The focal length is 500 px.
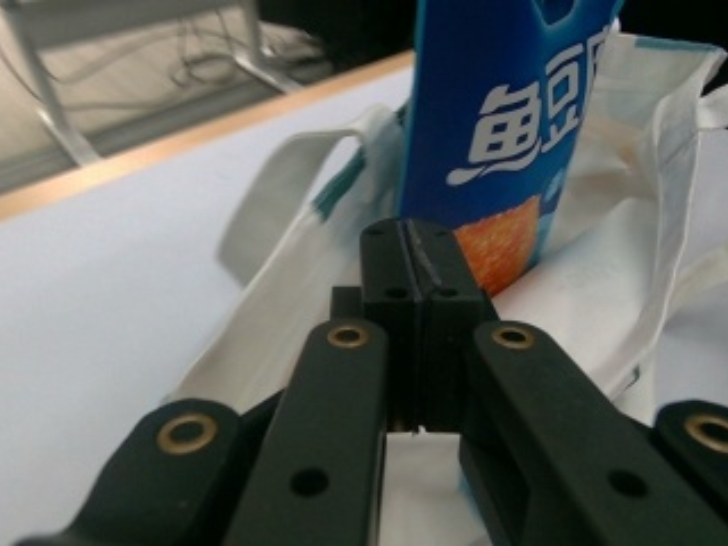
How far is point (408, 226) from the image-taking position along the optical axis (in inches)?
4.79

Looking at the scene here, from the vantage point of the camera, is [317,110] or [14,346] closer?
[14,346]

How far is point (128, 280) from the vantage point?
31.5cm

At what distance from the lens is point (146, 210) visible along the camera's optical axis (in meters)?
0.364

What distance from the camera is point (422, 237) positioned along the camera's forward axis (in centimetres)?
11.1

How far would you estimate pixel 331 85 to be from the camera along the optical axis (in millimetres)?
557

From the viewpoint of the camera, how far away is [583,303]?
25.4 cm

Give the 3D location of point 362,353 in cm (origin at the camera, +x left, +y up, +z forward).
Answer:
(0.0, -1.2, 7.2)

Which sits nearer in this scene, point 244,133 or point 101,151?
point 244,133

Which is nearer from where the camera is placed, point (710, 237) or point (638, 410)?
point (638, 410)

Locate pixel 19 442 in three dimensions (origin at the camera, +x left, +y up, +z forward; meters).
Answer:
(0.167, -0.082, 0.239)

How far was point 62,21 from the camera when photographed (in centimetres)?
141.7

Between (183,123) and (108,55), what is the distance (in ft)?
2.146

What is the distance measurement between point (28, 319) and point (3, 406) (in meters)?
0.058

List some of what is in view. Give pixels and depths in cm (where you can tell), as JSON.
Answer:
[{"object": "blue pouch", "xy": [490, 126], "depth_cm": 17.4}, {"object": "tote bag", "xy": [613, 274]}]

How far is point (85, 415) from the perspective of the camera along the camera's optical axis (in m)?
0.250

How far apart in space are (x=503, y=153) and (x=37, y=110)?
1.976 m

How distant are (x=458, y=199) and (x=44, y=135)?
180.3cm
